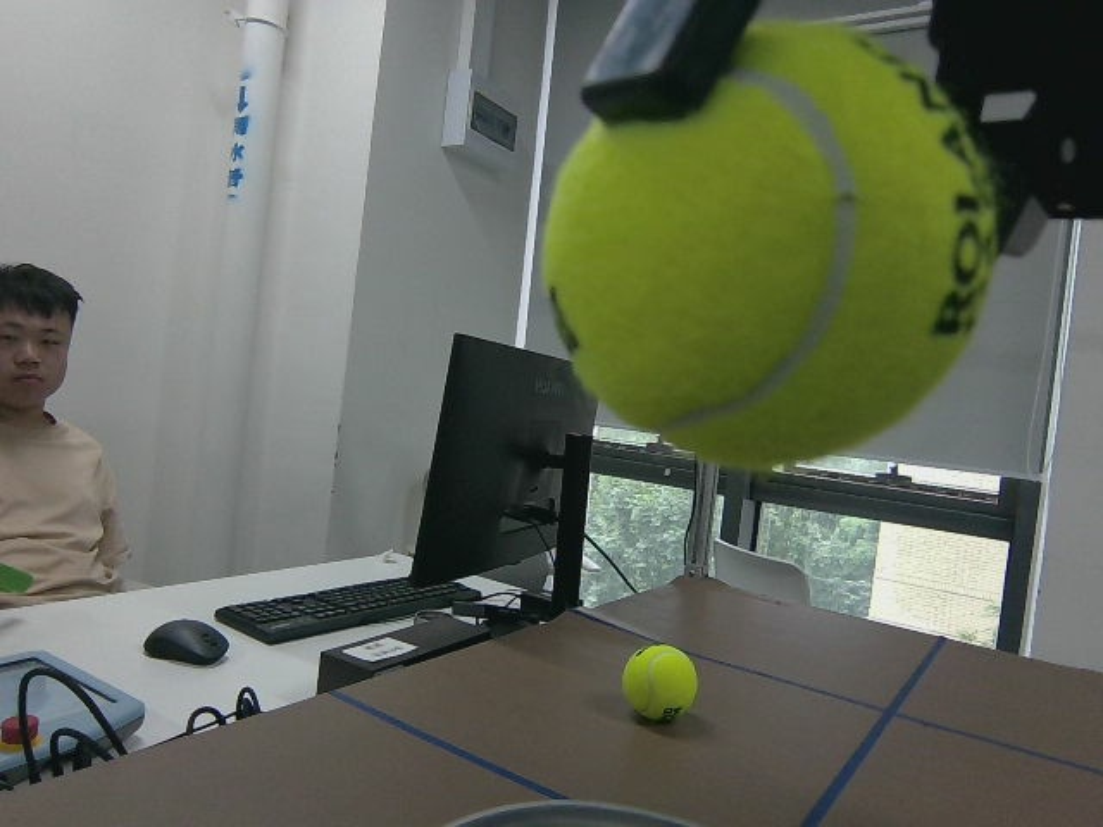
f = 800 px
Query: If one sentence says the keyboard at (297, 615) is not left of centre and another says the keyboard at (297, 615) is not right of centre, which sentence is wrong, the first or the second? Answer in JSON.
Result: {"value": "the first"}
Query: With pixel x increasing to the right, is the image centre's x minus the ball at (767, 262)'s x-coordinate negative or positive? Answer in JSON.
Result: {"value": "negative"}
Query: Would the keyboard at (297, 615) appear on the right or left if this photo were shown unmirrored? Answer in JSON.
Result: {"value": "left"}
